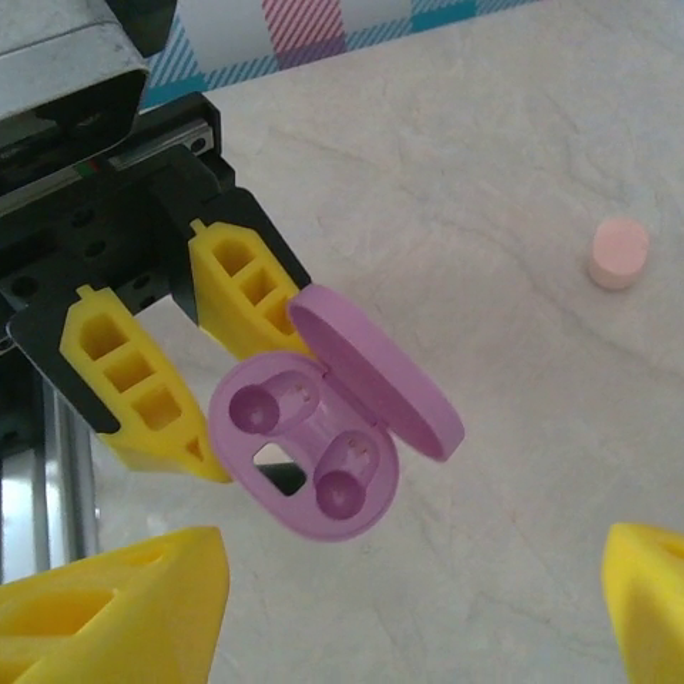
Right now, the pink puck located at (x=620, y=241) is 15.5 in from the gripper tips.
